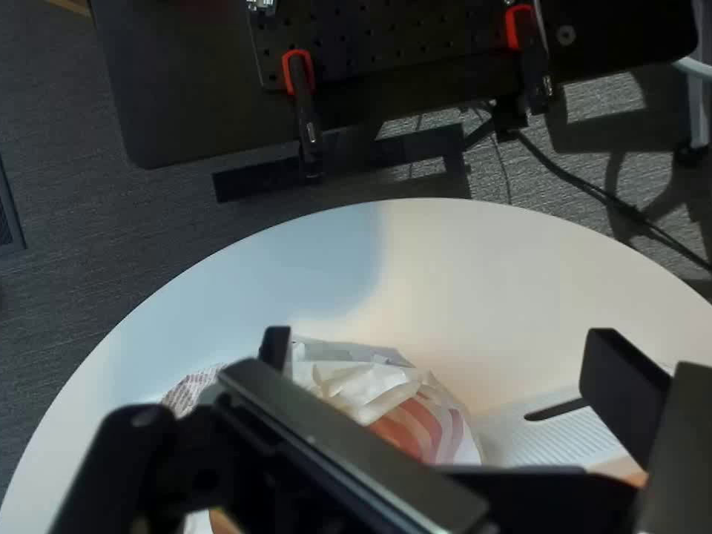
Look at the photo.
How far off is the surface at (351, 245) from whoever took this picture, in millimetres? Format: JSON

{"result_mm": 607}

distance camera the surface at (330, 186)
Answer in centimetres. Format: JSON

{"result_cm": 135.7}

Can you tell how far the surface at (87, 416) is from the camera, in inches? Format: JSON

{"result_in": 23.1}

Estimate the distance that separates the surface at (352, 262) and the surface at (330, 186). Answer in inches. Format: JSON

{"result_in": 30.6}

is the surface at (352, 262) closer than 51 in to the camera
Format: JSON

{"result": true}

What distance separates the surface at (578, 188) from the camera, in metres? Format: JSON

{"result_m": 1.466}

